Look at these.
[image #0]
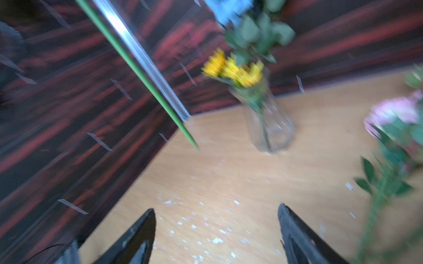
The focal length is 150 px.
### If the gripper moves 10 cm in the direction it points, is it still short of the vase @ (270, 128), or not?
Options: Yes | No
Yes

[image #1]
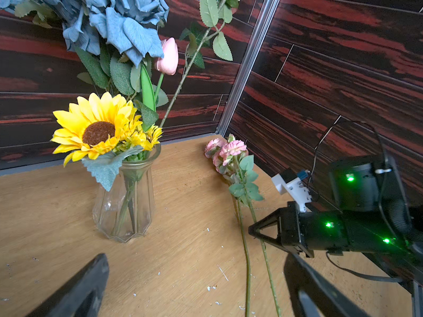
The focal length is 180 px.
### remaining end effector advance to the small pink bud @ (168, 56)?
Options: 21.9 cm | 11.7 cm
21.9 cm

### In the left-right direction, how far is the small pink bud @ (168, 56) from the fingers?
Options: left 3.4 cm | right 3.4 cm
left 3.4 cm

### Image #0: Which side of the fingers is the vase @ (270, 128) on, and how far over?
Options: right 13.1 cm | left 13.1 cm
right 13.1 cm

